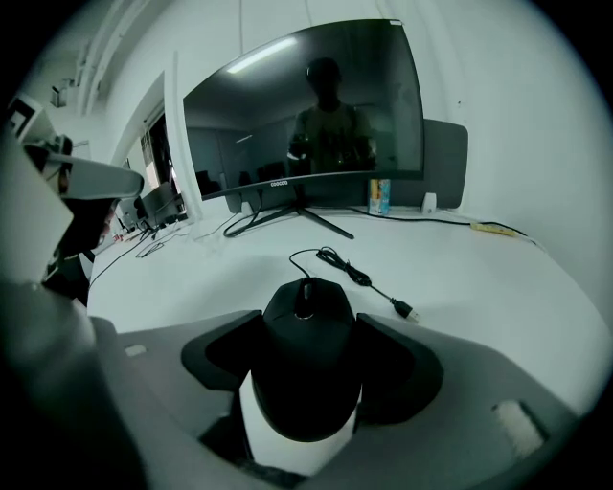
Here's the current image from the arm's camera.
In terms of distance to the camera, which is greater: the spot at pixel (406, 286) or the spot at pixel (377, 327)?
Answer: The spot at pixel (406, 286).
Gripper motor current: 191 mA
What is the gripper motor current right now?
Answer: 191 mA
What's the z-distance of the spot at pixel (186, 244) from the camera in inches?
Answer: ~14.9in.
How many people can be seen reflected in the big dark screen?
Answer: One person
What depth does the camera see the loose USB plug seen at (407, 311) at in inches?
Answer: ~4.6in.
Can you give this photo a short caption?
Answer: Gripper at a desk with a curved monitor
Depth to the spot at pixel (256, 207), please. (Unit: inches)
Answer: ~19.5in.
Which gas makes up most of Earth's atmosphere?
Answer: Nitrogen
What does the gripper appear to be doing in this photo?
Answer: It seems to be picking up or putting down a black computer mouse on a white desk.
